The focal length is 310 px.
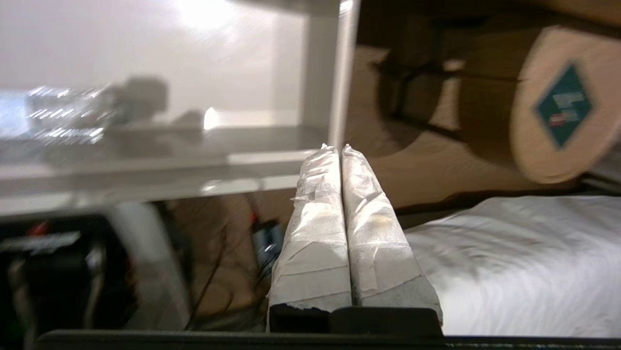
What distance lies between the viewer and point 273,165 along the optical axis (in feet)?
1.485

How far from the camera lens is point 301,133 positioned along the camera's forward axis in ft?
1.867

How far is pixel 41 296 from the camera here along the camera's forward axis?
2.396ft

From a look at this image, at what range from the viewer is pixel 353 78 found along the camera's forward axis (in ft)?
3.461

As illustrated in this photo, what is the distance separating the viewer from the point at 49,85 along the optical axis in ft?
1.491

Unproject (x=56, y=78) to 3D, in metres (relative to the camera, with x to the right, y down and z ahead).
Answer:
(-0.378, -0.145, 0.455)

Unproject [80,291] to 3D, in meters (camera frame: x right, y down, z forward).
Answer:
(-0.572, 0.285, 0.759)

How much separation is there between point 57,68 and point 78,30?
64 millimetres

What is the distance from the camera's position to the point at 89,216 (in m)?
0.688

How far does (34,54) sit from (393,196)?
117.4 cm

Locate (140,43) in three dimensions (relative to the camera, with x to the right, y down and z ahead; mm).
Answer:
(-263, -204, 473)

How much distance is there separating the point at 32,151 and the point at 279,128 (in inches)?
14.40

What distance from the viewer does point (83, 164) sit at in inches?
15.67

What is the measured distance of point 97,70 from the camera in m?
0.468

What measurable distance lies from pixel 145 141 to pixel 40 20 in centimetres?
20.6

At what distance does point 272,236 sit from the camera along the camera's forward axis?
3.864ft
